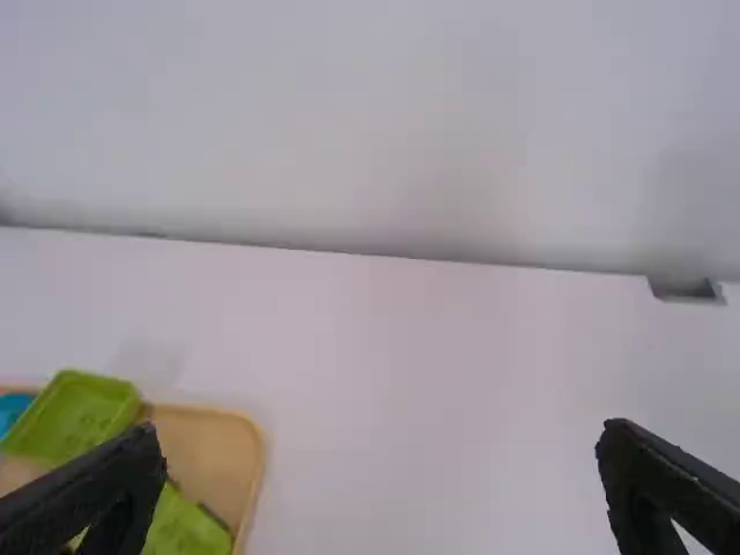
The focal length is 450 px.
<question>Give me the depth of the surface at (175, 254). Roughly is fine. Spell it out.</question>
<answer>nineteen inches</answer>
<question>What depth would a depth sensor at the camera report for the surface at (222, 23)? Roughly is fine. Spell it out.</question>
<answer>fourteen inches</answer>
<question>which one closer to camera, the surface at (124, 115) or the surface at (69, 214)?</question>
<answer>the surface at (124, 115)</answer>
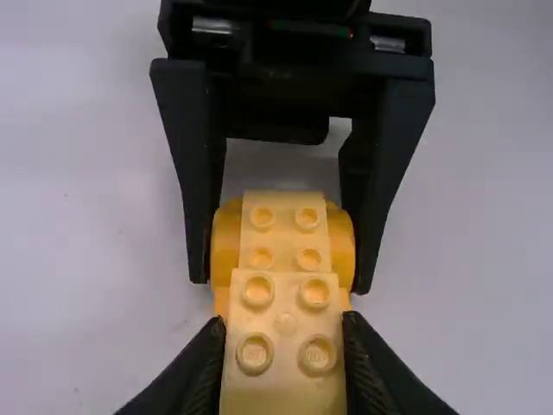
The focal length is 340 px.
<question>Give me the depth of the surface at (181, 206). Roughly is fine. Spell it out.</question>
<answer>seven inches</answer>
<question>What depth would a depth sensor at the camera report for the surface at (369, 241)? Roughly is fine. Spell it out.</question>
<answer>five inches</answer>
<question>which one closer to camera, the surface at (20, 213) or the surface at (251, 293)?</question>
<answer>the surface at (251, 293)</answer>
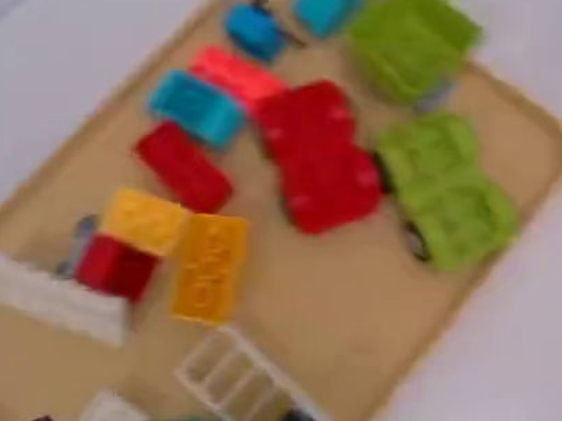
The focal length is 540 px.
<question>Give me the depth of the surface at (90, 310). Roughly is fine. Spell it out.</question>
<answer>thirteen inches</answer>
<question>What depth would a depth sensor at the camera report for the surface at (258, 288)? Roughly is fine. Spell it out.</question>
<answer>thirteen inches</answer>
